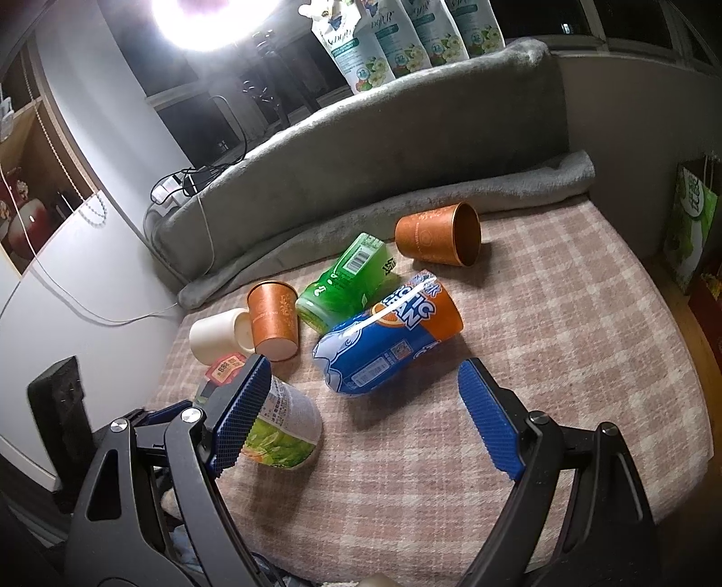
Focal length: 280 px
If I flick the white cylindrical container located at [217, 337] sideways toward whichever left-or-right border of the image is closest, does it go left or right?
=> left
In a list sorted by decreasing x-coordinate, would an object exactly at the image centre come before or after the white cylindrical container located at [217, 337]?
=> before
